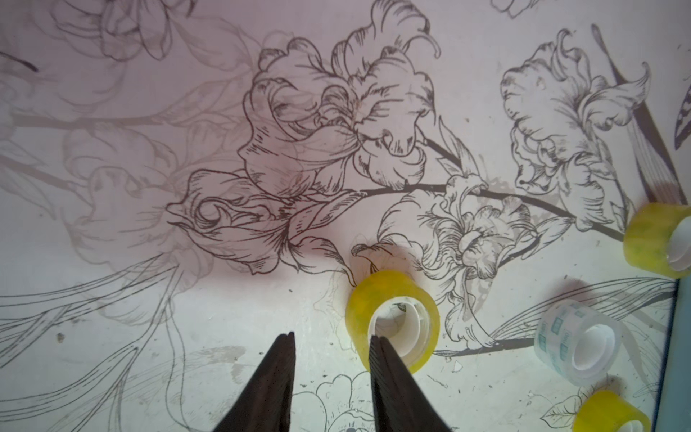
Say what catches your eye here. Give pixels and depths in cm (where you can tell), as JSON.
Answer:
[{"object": "yellow tape roll", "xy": [392, 289], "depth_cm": 11.9}, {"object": "bench", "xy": [149, 328], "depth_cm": 11.1}, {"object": "transparent tape", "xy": [560, 336]}]

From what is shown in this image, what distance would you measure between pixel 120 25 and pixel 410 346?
18.5cm

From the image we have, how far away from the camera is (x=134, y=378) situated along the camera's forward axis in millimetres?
113

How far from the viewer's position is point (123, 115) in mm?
96

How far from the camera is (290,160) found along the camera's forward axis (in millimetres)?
112

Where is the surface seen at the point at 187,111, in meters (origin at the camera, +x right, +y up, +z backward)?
(-0.061, 0.039, -0.101)

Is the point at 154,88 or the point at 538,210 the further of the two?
the point at 538,210

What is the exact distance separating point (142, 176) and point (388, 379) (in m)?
0.116

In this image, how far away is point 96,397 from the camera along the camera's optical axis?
0.364 feet

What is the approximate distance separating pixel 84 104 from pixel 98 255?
0.057 m

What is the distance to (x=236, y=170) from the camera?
0.108 m

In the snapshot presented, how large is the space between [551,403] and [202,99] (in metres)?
0.293

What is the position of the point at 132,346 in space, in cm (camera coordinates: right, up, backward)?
(-9.2, -5.8, -11.1)

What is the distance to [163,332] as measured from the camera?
0.112 m

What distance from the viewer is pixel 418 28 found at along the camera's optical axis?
115mm

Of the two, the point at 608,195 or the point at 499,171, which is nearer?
the point at 499,171

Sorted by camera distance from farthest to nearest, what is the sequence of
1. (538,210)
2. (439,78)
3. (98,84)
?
(538,210) → (439,78) → (98,84)

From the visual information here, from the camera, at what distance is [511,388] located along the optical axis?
0.557 ft
